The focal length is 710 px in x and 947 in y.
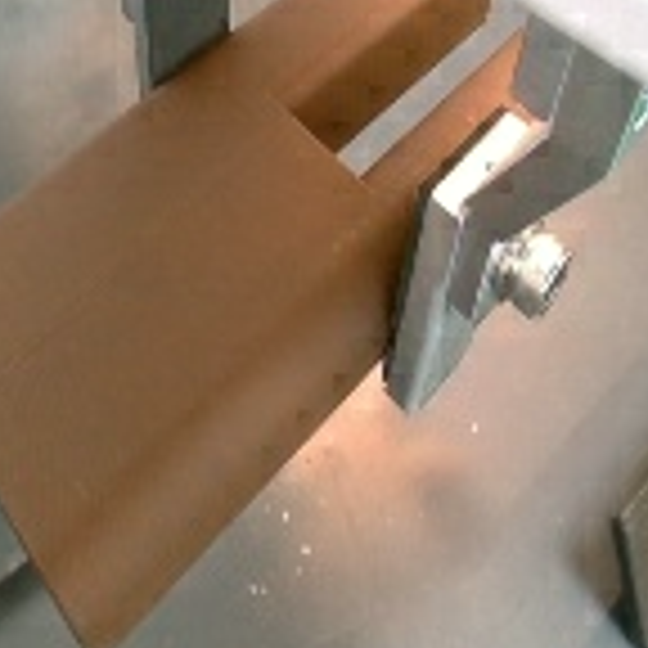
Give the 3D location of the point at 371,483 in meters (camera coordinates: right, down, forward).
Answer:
(0.018, 0.047, 0.276)

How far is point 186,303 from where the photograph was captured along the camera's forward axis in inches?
4.97

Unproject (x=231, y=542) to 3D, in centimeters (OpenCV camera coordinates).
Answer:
(-3.4, 6.1, 25.7)

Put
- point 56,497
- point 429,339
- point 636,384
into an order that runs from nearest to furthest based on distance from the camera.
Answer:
point 56,497
point 429,339
point 636,384

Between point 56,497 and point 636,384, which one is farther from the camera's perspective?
point 636,384

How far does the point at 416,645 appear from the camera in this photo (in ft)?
0.809

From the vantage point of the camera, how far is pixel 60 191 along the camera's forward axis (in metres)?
0.137

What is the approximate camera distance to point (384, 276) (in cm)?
14.2

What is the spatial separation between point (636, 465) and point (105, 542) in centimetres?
24.8

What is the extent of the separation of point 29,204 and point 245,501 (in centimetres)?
6.1

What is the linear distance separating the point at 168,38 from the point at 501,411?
195 mm

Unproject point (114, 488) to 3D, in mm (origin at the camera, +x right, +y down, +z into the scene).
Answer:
(-33, 20, 108)

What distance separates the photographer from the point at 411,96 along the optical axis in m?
0.336

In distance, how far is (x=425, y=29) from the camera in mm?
182

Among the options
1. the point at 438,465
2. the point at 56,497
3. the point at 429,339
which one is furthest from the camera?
the point at 438,465

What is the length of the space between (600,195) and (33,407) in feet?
1.075

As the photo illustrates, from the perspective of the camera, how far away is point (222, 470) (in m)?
0.122

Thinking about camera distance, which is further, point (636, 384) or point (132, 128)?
point (636, 384)

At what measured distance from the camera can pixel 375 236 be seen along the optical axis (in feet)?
0.454

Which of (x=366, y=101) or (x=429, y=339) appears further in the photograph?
(x=366, y=101)

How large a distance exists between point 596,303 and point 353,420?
5.00 inches

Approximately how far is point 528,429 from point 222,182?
19.5 centimetres

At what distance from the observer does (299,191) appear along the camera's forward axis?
14.2cm
